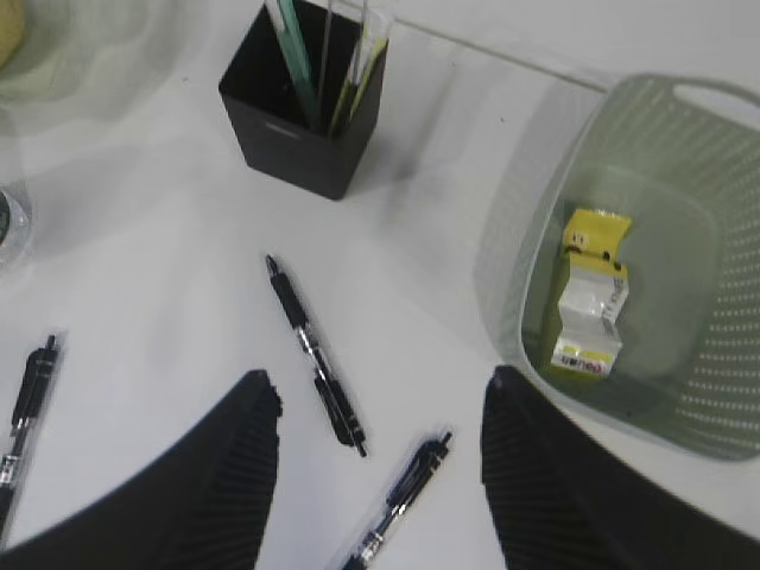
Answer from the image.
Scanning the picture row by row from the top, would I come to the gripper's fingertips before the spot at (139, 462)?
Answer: Yes.
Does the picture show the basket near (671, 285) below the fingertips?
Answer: No.
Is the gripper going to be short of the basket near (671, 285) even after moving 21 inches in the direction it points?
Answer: No.
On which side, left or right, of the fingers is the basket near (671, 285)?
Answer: Right.
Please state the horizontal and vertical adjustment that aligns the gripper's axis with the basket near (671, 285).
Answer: 8.2 inches to the right / 4.3 inches down.
